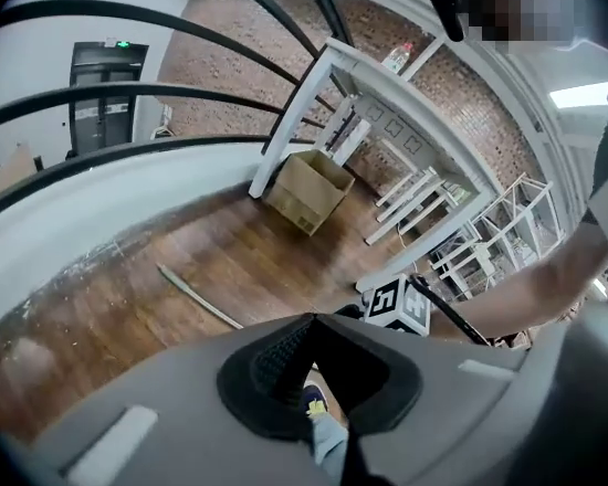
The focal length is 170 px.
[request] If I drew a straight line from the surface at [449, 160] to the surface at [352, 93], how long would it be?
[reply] 23.8 inches.
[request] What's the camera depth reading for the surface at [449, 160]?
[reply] 21.3 inches.
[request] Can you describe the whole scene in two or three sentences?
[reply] A wide-angle view looks across a room with a brown wooden floor, brick surfaces and a white wall with a dark door. An open cardboard box sits on the floor near white table-like frames, and curved black bars cross the upper left. A grey and black gripper fills the bottom of the view, with a person's arm at the right.
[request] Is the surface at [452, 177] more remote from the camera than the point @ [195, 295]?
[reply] Yes.
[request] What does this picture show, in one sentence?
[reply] It shows a fisheye view over a gripper in a room with a wooden floor, an open cardboard box and white furniture frames.
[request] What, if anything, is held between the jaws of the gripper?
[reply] The gripper doesn't appear to be holding anything.
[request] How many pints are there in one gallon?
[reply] Eight pints
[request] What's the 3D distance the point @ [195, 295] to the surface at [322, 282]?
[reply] 19.3 inches.
